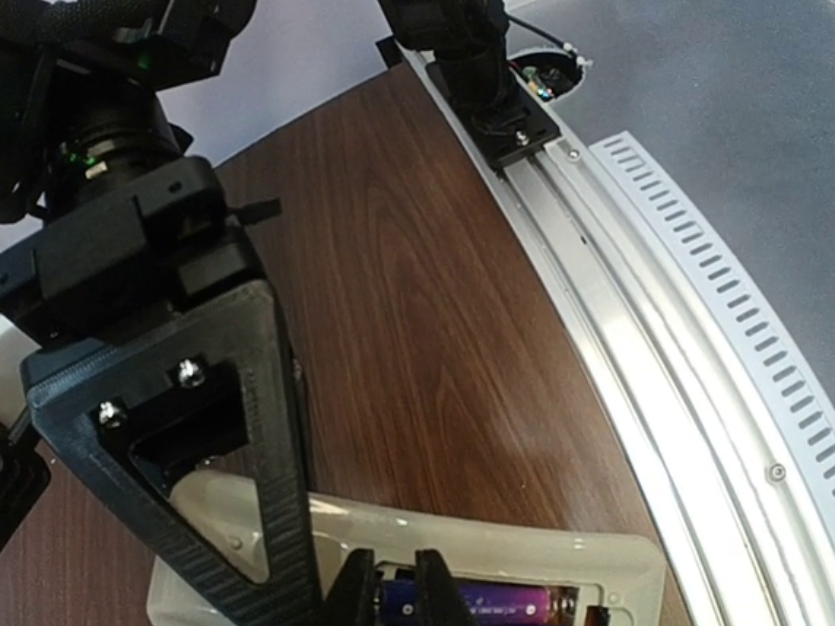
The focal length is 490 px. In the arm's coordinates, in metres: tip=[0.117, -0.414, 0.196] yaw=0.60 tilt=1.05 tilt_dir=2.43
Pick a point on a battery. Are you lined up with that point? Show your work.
Battery: pixel (497, 606)
Spot straight below the gripper: (410, 570)
Gap right in the image ≈ 0.017 m
Gap up in the image ≈ -0.009 m
Image right, in the arm's axes = (cos(yaw), sin(yaw)) = (cos(0.60), sin(0.60)) = (0.825, 0.565)
Image up, in the arm's axes = (-sin(yaw), cos(yaw)) = (-0.565, 0.825)
Move = gap right × image right + gap up × image up = 0.017 × (0.825, 0.565) + (-0.009) × (-0.565, 0.825) = (0.019, 0.002) m
Goal = tip + move = (0.117, -0.414) + (0.019, 0.002) = (0.136, -0.412) m
Length of the move = √(0.019² + 0.002²) = 0.019 m
Lined up (within 0.02 m)? 0.019 < 0.02, so yes
